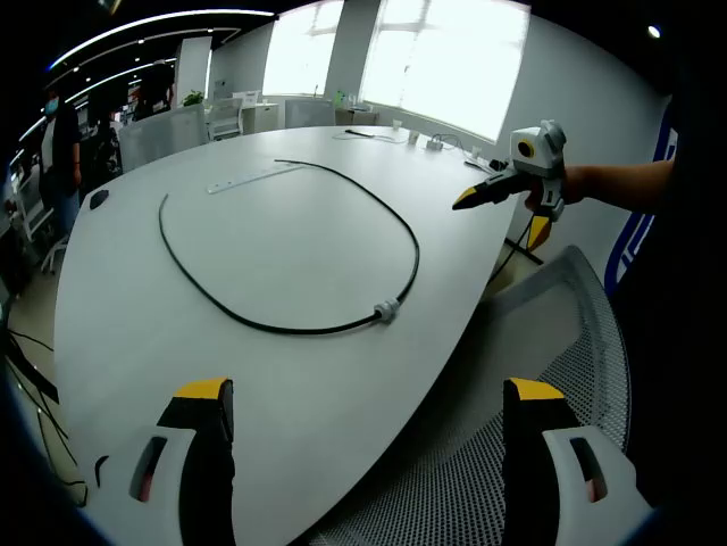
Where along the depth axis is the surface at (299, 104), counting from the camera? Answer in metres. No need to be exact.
The depth is 1.59 m.
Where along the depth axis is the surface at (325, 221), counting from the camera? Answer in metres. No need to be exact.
The depth is 0.44 m.
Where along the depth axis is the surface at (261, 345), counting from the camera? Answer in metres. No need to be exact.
The depth is 0.24 m.
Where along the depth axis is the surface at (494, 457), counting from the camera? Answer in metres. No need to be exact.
The depth is 0.13 m.
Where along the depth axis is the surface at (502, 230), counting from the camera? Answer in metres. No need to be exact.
The depth is 0.60 m.
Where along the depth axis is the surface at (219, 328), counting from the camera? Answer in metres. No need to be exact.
The depth is 0.24 m.
